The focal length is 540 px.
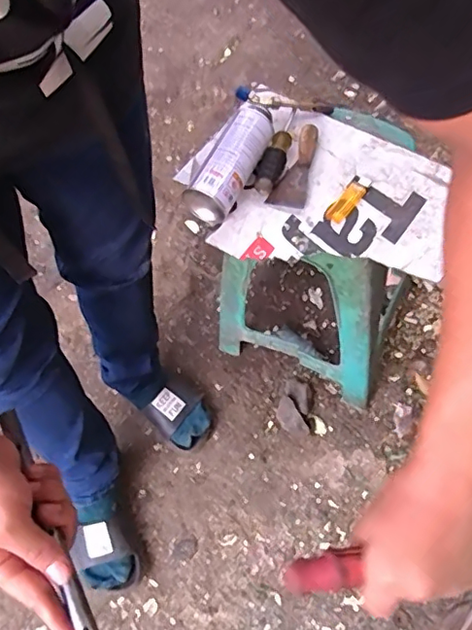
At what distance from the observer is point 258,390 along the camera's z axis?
1116 mm

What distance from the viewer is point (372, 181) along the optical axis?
0.744 metres

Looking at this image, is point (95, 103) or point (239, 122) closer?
point (95, 103)

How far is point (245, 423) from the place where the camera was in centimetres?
108.8

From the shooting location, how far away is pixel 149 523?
1.032 meters

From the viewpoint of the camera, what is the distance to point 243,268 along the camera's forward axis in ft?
2.914

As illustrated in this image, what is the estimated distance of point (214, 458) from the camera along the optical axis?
1.064 meters

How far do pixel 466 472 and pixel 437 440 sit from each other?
0.025 metres

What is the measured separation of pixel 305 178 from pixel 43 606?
0.582 meters

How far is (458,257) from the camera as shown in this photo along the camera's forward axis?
0.304 meters

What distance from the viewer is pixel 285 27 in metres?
1.397

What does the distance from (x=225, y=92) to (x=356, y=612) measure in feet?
3.894

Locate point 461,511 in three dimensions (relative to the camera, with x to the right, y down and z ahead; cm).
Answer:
(13.9, 12.1, 33.9)

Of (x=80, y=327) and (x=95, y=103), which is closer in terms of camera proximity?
(x=95, y=103)

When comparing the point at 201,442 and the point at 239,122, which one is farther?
the point at 201,442

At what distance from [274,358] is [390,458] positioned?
0.982 feet

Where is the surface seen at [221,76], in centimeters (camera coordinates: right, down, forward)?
(-3.7, -61.9, 138.4)

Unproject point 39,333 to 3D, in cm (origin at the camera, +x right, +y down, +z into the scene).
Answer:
(-26.2, 2.5, 72.6)

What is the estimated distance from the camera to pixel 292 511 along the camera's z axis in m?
1.017

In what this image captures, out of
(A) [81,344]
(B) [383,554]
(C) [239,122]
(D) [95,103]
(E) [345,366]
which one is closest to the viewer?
(B) [383,554]

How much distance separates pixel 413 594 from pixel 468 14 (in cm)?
31.8

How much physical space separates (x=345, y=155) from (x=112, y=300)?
0.423 metres

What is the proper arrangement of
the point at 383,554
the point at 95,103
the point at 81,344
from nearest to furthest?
the point at 383,554 < the point at 95,103 < the point at 81,344
